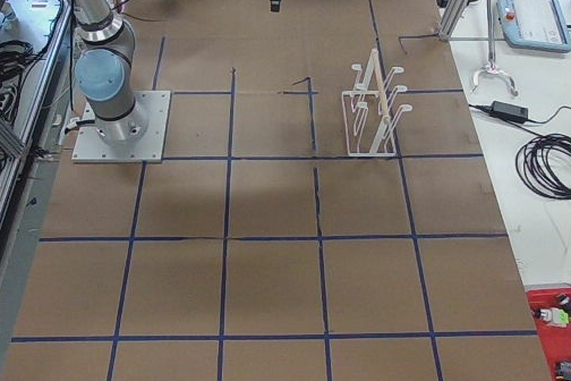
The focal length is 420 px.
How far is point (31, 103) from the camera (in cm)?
212.8
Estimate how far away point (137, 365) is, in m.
0.917
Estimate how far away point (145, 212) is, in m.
1.099
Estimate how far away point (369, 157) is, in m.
1.175
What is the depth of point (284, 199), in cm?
111.5
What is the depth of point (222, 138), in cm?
121.4
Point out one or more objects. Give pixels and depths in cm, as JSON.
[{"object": "black power adapter", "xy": [503, 108], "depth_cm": 132.4}, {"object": "coiled black cable", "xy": [553, 167], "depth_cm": 121.5}, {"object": "teach pendant tablet", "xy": [530, 22], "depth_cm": 151.7}]
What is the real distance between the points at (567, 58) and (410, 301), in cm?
110.6
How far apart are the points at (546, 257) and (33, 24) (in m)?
2.713
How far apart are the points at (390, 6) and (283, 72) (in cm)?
49.5
